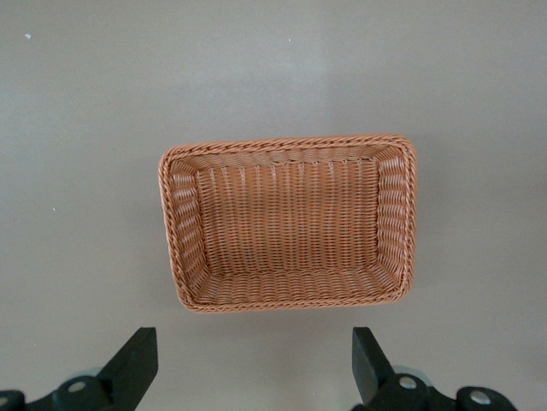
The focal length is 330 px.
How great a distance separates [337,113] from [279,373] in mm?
444

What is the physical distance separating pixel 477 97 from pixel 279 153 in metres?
0.303

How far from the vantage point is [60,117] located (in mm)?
479

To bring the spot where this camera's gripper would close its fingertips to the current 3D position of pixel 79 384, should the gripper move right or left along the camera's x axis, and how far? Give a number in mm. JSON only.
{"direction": "left", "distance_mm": 52}

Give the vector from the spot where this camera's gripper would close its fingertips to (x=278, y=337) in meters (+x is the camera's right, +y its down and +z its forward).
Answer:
(0.014, 0.155, 0.396)

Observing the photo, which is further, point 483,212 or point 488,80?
point 483,212

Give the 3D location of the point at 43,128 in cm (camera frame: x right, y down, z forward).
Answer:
(-34.2, -11.9, 48.2)

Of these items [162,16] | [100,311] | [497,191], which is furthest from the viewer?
[100,311]

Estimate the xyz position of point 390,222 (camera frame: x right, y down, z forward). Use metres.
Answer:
(0.169, 0.019, 0.490)

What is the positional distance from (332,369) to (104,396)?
545mm

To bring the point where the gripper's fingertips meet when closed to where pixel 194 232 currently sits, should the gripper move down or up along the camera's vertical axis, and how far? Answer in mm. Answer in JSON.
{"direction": "up", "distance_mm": 28}

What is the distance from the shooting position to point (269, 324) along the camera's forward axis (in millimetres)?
555

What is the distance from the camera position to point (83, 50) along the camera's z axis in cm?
46.0

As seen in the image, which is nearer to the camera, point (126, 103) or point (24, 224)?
point (126, 103)

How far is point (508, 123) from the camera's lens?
48.7cm

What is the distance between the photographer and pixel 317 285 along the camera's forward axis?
50.5cm

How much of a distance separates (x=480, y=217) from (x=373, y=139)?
23.7cm

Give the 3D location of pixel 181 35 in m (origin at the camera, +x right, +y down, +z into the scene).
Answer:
(-0.131, -0.241, 0.457)

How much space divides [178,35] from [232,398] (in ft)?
1.951

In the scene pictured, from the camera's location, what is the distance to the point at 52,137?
1.593ft

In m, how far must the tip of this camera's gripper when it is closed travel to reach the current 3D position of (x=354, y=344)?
0.048

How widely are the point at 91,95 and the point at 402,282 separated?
1.711 ft

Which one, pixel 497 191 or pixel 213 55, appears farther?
pixel 497 191

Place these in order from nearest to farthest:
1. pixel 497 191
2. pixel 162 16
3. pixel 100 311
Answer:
pixel 162 16
pixel 497 191
pixel 100 311

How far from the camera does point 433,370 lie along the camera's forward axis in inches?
22.75

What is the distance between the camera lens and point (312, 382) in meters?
0.579

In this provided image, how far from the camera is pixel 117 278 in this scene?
0.535 meters
